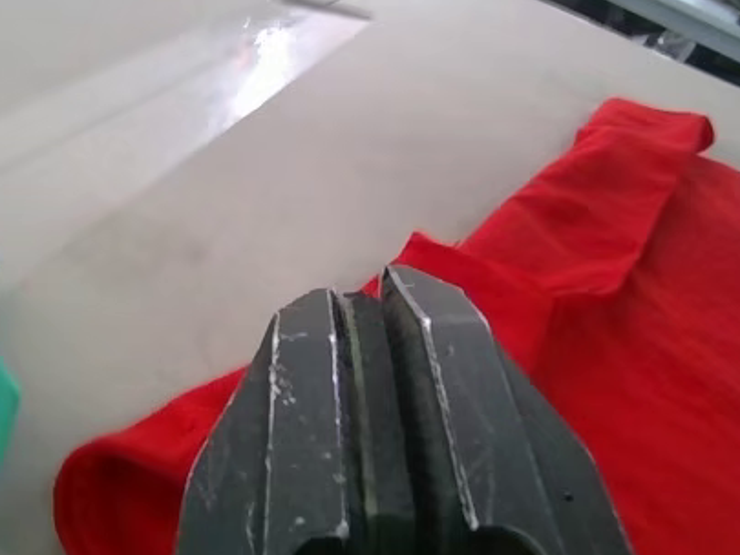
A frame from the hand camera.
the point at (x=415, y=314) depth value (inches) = 3.0
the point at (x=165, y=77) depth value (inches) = 12.3
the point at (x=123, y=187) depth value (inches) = 9.2
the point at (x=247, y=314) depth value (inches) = 8.0
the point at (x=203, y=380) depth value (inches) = 7.0
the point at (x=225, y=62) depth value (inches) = 13.5
